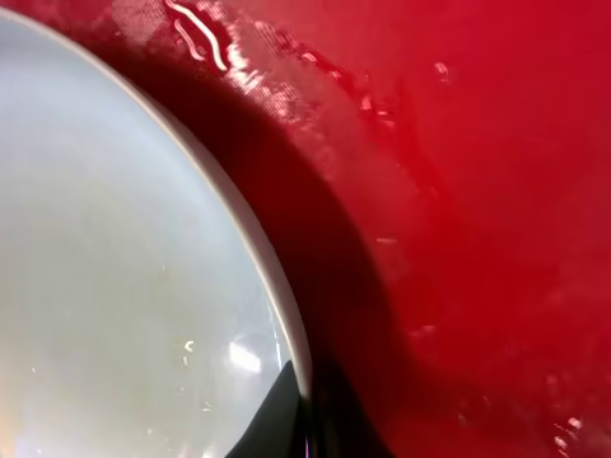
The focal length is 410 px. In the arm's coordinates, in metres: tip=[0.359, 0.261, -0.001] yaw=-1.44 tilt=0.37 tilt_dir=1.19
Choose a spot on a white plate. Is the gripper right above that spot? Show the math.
White plate: pixel (107, 335)
Going straight down, the gripper lands at: (317, 368)
Error right in the image ≈ -0.061 m
Error up in the image ≈ 0.000 m
Image right, in the arm's axes = (cos(yaw), sin(yaw)) = (cos(-1.44), sin(-1.44)) = (0.130, -0.991)
Image up, in the arm's axes = (-sin(yaw), cos(yaw)) = (0.991, 0.130)
Move = error right × image right + error up × image up = -0.061 × (0.130, -0.991) + 0.000 × (0.991, 0.130) = (-0.008, 0.060) m
Goal = tip + move = (0.359, 0.261) + (-0.008, 0.060) = (0.351, 0.321) m
Distance to move = √((-0.008)² + 0.060²) = 0.061 m
Lined up (within 0.02 m)? 0.061 ≥ 0.02, so no
